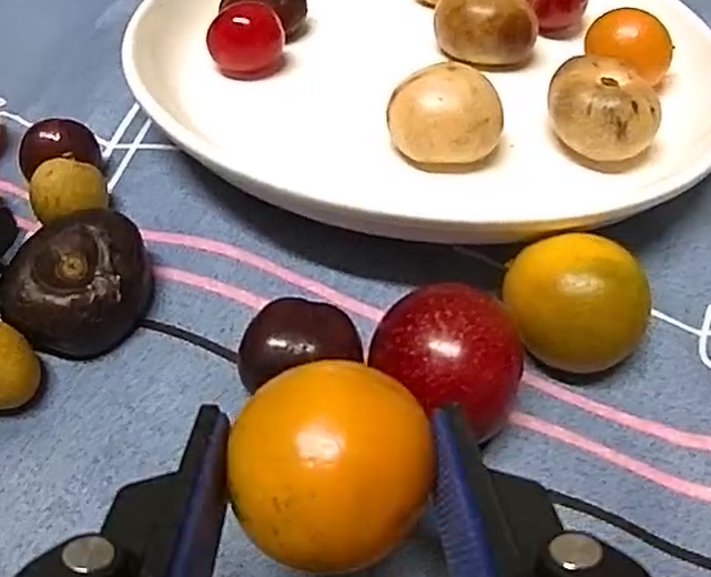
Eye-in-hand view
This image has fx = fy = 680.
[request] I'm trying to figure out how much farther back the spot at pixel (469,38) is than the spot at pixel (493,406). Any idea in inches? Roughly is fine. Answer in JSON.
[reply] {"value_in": 5}
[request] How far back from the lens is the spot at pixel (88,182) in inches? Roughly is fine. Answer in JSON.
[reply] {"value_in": 9}
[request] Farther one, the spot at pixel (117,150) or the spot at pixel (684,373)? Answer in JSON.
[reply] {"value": "spot at pixel (117,150)"}
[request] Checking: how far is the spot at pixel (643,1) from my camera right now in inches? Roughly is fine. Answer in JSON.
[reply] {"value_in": 12}
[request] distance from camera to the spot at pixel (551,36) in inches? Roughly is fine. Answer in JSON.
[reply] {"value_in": 12}
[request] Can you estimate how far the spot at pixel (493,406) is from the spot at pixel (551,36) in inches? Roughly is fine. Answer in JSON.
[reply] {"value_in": 9}
